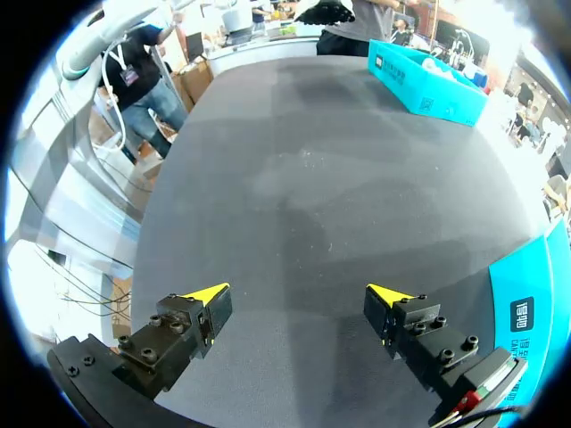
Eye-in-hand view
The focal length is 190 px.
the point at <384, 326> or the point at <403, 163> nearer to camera The point at <384, 326>
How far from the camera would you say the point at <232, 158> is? 334 mm
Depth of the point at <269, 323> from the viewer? 205 mm
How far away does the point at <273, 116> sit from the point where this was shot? 388 mm
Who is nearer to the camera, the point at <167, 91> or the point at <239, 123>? The point at <239, 123>
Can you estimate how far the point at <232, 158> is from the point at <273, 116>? 150 mm
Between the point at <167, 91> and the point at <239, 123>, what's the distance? 964 mm
